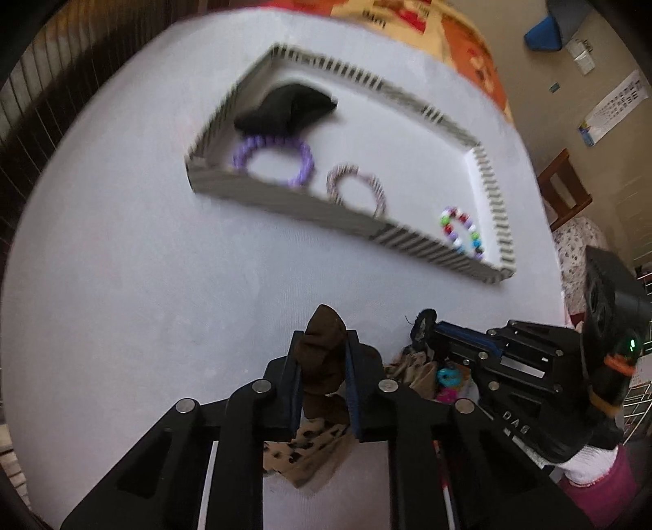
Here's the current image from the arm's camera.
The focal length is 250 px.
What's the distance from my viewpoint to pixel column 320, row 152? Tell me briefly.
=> Maybe 21.2 centimeters.
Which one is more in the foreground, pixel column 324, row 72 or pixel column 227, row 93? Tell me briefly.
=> Pixel column 227, row 93 is closer to the camera.
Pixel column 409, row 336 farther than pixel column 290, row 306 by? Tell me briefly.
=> Estimated 2.8 centimeters.
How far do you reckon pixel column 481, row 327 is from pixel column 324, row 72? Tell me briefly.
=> That's roughly 35.7 centimeters.
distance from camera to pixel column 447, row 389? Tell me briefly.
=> Pixel column 447, row 389 sits about 17.5 centimeters away.
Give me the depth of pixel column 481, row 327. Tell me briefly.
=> Its depth is about 23.1 centimeters.
